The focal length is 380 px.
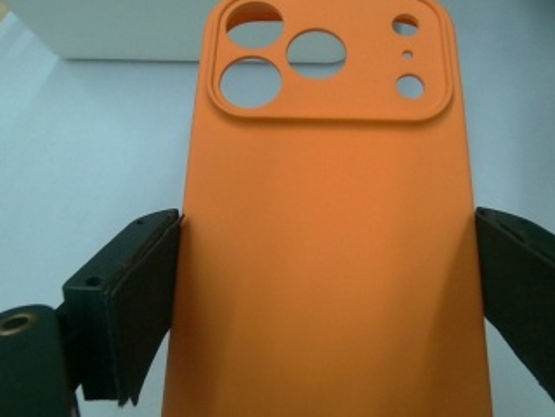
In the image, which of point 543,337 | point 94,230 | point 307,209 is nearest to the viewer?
point 543,337

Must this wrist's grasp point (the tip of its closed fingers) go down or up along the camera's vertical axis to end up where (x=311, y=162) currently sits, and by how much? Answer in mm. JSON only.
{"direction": "up", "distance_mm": 18}

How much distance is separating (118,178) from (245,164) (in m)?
0.200

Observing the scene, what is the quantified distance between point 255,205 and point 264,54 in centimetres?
4.0

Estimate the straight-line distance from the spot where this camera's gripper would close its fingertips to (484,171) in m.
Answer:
0.145

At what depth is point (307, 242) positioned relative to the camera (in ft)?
0.276

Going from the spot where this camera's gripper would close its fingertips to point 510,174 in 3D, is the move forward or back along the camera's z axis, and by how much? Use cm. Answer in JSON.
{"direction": "forward", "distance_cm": 9.2}

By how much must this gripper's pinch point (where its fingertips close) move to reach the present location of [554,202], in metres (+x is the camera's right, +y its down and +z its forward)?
(0.133, -0.011, 0.079)

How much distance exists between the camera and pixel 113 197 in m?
0.255

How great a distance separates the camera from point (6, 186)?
27.9 cm

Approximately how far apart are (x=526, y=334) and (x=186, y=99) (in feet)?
0.863

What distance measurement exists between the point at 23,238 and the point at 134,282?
235 mm

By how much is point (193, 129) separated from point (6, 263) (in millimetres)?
227

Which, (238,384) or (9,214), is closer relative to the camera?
(238,384)

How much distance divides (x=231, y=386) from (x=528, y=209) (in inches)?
7.37

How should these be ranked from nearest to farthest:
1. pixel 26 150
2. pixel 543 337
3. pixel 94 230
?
pixel 543 337, pixel 94 230, pixel 26 150

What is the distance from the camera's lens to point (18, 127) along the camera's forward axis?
0.306 metres

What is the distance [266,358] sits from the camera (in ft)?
0.254

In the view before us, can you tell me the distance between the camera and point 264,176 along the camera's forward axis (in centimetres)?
8.9

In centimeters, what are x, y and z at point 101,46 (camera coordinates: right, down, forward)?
(-13.9, -12.8, 29.9)

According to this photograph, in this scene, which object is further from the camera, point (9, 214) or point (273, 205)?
point (9, 214)

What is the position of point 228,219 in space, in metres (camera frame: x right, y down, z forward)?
(-0.011, 0.003, 0.087)

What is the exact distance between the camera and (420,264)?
0.082m

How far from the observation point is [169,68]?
30.2 centimetres

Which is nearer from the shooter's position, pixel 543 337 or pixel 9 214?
pixel 543 337

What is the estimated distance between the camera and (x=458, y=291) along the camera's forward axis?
81mm

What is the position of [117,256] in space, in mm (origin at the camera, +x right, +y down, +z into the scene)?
(-30, 9, 70)
